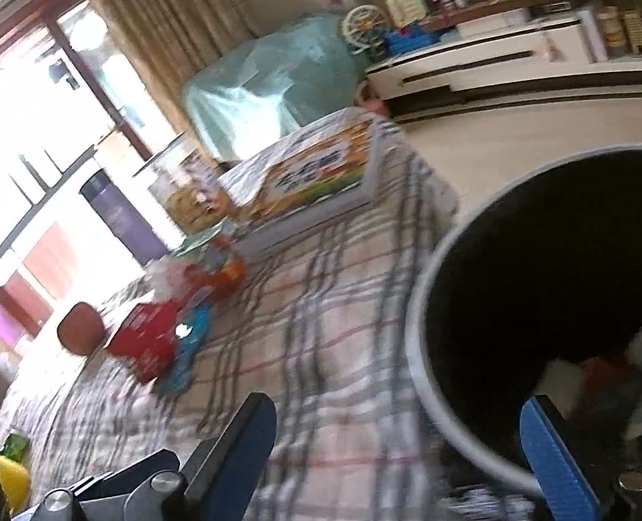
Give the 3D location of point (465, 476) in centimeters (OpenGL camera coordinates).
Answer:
(5.2, -8.1, -13.2)

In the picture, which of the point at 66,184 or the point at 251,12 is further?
the point at 66,184

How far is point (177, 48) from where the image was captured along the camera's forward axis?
2.255 meters

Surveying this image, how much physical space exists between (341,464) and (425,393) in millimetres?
58

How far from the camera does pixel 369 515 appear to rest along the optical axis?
147 millimetres

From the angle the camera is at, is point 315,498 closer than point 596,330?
Yes

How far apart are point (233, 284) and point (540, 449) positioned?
325mm

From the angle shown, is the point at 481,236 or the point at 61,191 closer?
the point at 481,236

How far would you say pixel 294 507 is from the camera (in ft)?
0.570

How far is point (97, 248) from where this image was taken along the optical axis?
3117 mm

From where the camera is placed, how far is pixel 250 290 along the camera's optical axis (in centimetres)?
36.3

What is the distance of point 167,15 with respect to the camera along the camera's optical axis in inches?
85.16

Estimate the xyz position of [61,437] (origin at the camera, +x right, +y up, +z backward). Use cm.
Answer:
(-36.0, -22.0, -43.2)

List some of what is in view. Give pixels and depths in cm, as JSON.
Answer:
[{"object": "red wrapper", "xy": [147, 337], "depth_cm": 34.2}]

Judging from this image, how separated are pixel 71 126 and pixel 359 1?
2.483 m

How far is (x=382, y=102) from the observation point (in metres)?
1.992

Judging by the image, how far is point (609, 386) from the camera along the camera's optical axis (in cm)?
19.6

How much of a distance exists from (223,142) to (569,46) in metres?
1.859
